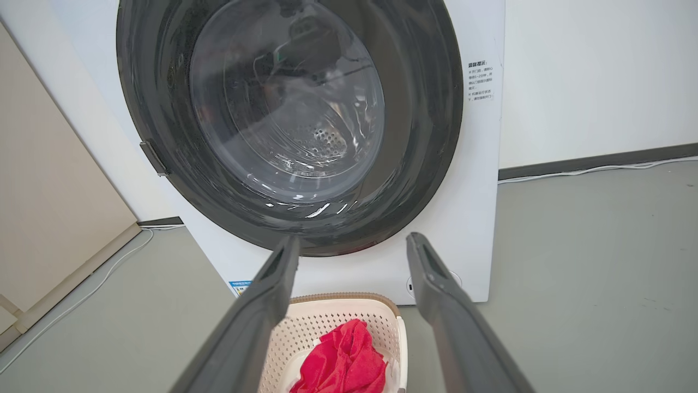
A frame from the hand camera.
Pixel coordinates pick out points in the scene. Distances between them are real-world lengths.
How far is pixel 469,91 located from pixel 496,49? Tell me briefly. Best guess: 4.5 centimetres.
camera to pixel 496,49 distance pls
Tell me briefly. 25.8 centimetres, roughly.
Give me the range from the camera to pixel 463,50. Tell me briefly. Roughly 26.1 centimetres from the viewpoint.
Report the depth value at pixel 441,31. Tell me briefly. I'd say 23.0 centimetres.
Report the depth value at pixel 461,75. Tell me briefly. It's roughly 24.7 centimetres from the lens.
Tell me whether pixel 459,15 is closer to the camera than pixel 475,128. Write 1 for yes and 0 for no. 1
